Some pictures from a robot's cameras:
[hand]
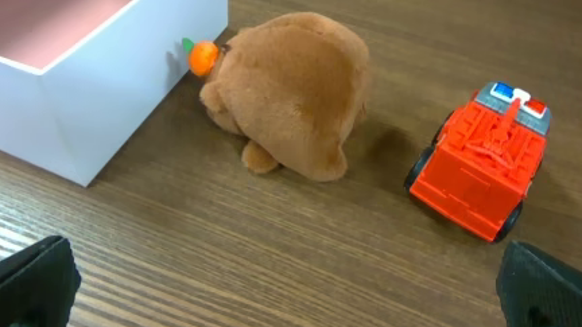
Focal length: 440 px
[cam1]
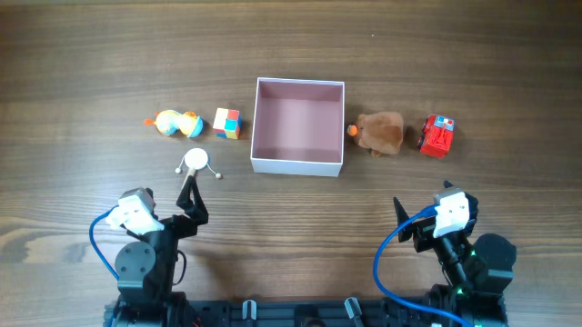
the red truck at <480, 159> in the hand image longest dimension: 8 centimeters
